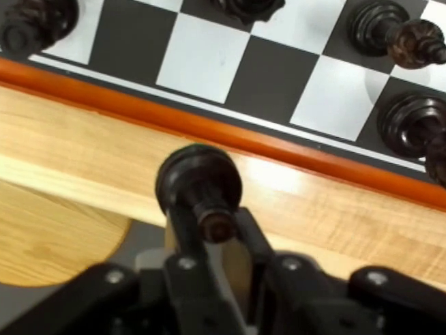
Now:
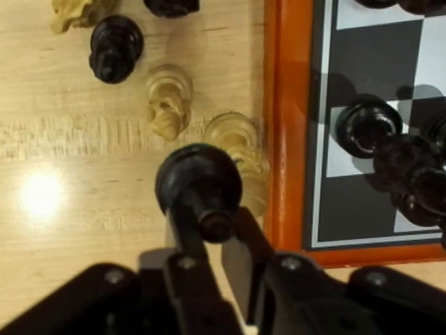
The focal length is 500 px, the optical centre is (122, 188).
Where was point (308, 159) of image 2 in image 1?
out of view
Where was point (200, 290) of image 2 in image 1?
on the gripper
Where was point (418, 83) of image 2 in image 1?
out of view
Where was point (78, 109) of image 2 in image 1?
out of view
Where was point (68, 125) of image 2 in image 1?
out of view
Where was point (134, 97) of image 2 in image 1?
out of view
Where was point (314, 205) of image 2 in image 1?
out of view
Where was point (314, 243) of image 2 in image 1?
out of view
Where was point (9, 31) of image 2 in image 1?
out of view
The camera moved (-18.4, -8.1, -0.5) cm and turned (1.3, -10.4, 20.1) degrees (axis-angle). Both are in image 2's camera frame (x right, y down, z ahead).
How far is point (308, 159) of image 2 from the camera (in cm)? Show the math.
Match in image 1: out of view, so can't triangulate
Depth by eye ≈ 27.0 cm
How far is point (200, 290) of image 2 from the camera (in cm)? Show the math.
Match in image 1: it moves with the camera, so can't triangulate
Depth by eye ≈ 11.4 cm
